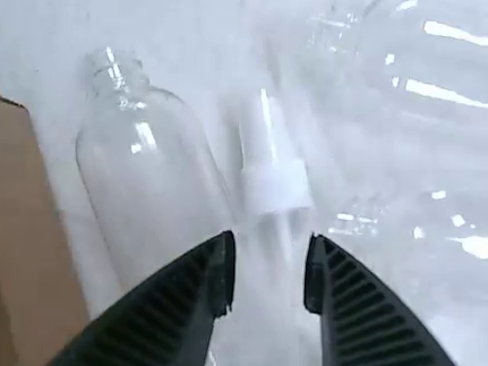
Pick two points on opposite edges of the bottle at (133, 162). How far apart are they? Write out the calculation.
Physical size ≈ 4.8 cm
Opposite edges: (84, 181), (204, 135)
Size in pixels = √((204 − 84)² + (181 − 135)²) = 129 px
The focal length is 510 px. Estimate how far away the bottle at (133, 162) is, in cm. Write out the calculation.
Distance from the camera = focal length × physical size ÷ size in pixels = 510 × 4.8 ÷ 129 = 19.0 cm
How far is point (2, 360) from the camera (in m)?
0.190
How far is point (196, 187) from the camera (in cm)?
18.5
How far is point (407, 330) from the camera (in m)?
0.099
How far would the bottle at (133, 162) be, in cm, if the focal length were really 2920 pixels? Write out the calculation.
Distance from the camera = focal length × physical size ÷ size in pixels = 2920 × 4.8 ÷ 129 = 108.7 cm
